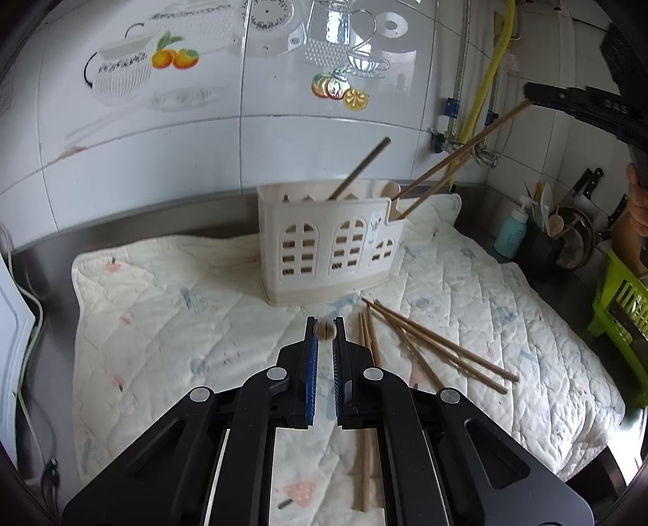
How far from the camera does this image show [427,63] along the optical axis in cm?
32.6

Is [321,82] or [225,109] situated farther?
[321,82]

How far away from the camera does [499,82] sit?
1.323 ft

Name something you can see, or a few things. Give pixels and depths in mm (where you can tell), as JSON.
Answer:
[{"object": "quilted cloth", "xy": [162, 308], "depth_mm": 280}, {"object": "chopstick", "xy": [457, 155]}, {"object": "white utensil holder", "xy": [328, 247], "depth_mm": 291}, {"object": "green basket", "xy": [610, 278]}, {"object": "teal bottle", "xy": [511, 231], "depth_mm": 477}]

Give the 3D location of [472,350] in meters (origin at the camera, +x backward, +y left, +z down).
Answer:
(-0.277, -0.195, 0.119)

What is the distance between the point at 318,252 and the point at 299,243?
0.092ft

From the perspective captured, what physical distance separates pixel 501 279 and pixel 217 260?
0.51m

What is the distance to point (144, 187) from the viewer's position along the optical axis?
0.27 m

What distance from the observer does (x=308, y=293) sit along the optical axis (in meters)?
0.32

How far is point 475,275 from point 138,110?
60.5 cm

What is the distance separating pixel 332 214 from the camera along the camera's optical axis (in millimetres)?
264

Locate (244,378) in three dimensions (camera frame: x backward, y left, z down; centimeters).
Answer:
(-22.8, 8.5, 12.0)

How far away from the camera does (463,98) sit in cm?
39.9

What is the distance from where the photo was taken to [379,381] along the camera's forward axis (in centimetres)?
7.0

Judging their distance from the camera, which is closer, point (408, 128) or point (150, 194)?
point (150, 194)

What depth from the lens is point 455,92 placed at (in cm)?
34.6

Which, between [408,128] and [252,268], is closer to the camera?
[252,268]
